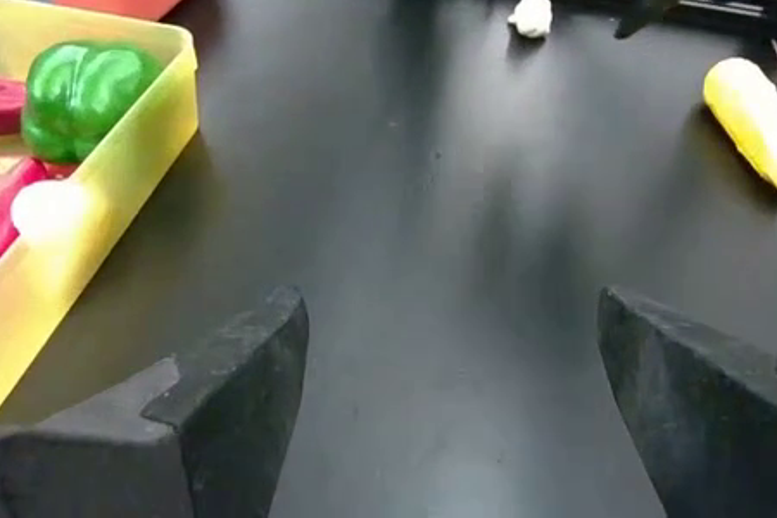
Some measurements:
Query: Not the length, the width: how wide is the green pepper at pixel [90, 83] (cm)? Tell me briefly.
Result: About 7.8 centimetres.
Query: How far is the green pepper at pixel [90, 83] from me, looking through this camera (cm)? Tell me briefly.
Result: Depth: 30.9 centimetres.
